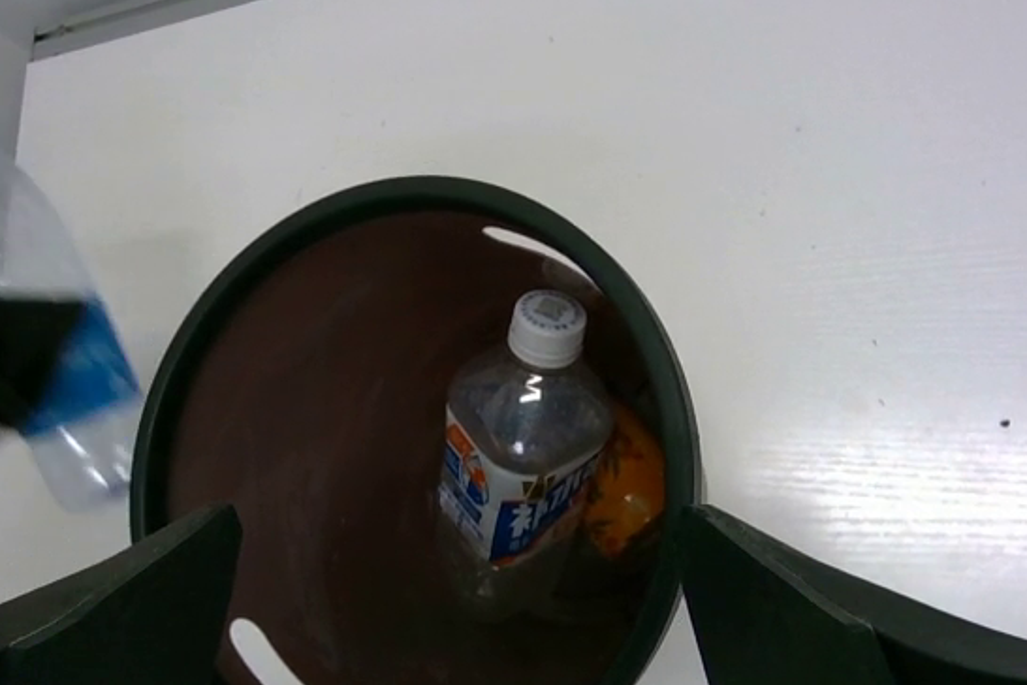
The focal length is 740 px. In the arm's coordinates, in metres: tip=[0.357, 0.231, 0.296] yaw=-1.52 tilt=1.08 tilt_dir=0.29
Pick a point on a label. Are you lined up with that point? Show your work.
Label: at (512, 514)
Where the gripper would land if it went straight down: (681, 537)
Offset right in the image ≈ -0.053 m
Offset up in the image ≈ 0.010 m
Image right, in the arm's axes = (cos(yaw), sin(yaw)) = (cos(-1.52), sin(-1.52)) = (0.051, -0.999)
Image up, in the arm's axes = (-sin(yaw), cos(yaw)) = (0.999, 0.051)
Move = offset right × image right + offset up × image up = -0.053 × (0.051, -0.999) + 0.010 × (0.999, 0.051) = (0.007, 0.053) m
Target = tip + move = (0.357, 0.231) + (0.007, 0.053) = (0.364, 0.284) m
Distance to move = √(0.007² + 0.053²) = 0.053 m
Lined up (within 0.02 m)? 0.053 ≥ 0.02, so no
